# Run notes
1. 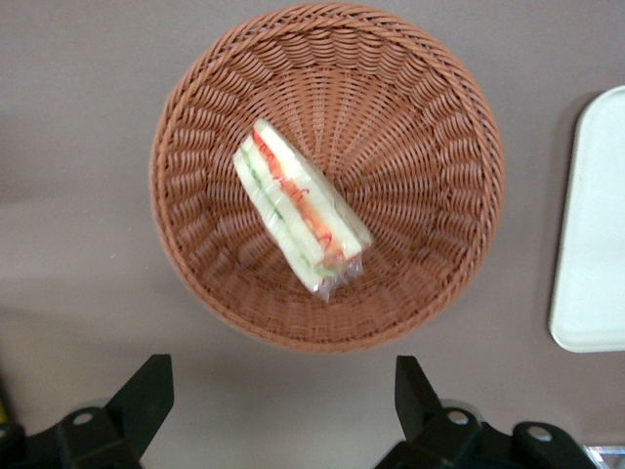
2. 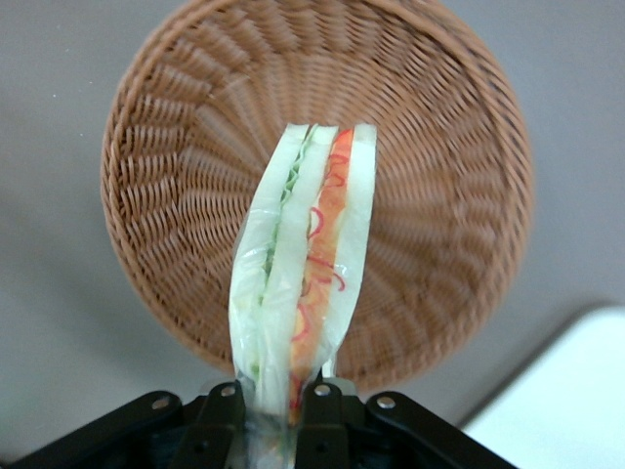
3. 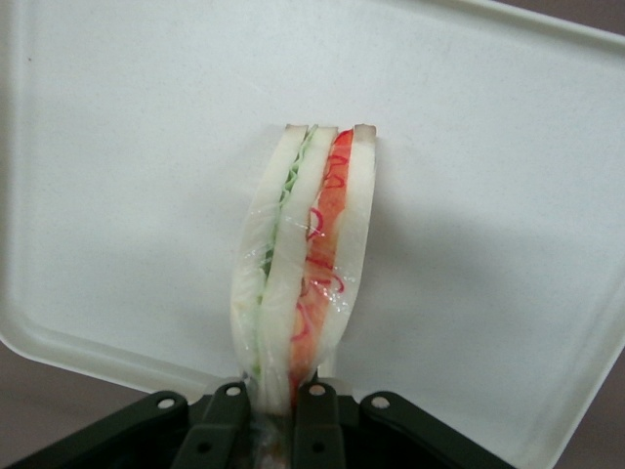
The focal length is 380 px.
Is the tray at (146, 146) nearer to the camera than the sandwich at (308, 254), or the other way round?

the sandwich

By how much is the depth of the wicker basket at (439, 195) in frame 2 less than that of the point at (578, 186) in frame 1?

7.7 cm

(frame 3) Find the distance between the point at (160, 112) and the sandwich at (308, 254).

roughly 13.4 cm

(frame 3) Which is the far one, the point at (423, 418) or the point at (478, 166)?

the point at (478, 166)

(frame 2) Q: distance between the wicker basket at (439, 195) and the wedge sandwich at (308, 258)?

roughly 17.3 cm

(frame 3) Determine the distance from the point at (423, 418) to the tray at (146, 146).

roughly 19.9 cm

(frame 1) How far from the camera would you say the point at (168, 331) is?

roughly 42.2 cm

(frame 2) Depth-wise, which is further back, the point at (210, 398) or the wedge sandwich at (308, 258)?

the wedge sandwich at (308, 258)

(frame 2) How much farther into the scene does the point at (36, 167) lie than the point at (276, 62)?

roughly 6.3 cm

